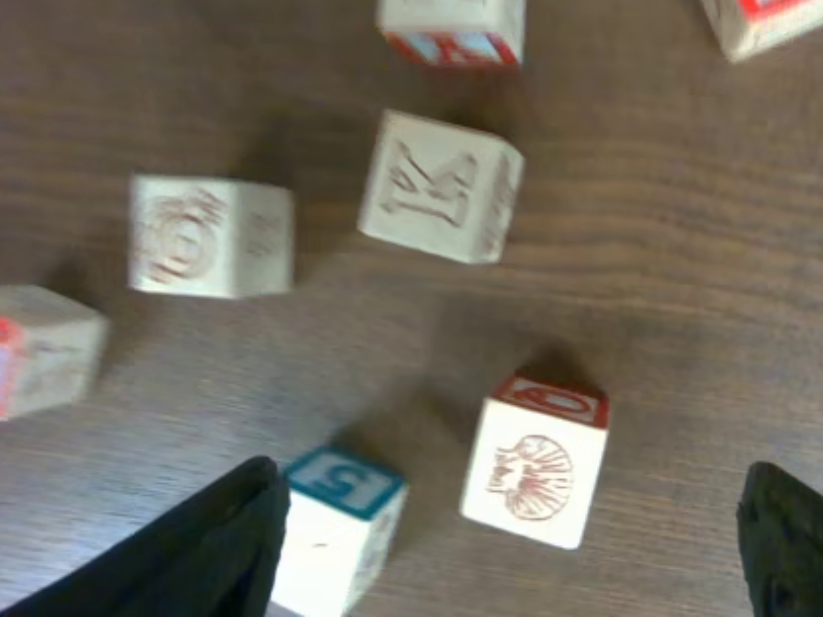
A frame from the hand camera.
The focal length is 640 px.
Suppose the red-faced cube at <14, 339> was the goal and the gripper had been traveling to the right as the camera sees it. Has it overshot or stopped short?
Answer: overshot
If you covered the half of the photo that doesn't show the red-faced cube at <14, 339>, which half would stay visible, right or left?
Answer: left
